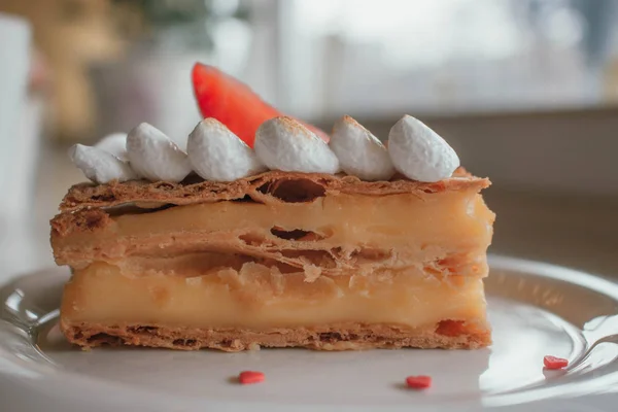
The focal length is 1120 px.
how far away is the strawberry slice from the camera in this shot
Round it. Don't use digits.
Answer:
twenty-nine centimetres
What distance is the row of meringue peaks from the camera at? Round it. Don't use digits.
Answer:
twenty-five centimetres
Looking at this photo, what's the depth of the spot at (203,242)? Round it. Don't use digits.
Answer:
twenty-six centimetres
The strawberry slice seen at (234,103) to the spot at (203,242), how far? Round it. Don't use digits.
Answer:
four centimetres
I need the actual distance from the row of meringue peaks seen at (268,152) to the spot at (141,328), not the on-screen one. Round it. Don't use digits.
Answer:
five centimetres
What is the Euclidean distance between the spot at (451,279) and the spot at (128,298)? Round it. Don't use digits.
Answer:
eight centimetres
I want to know how far the spot at (128,298) is from the camera. Round it. Don't use digits.
Answer:
twenty-six centimetres
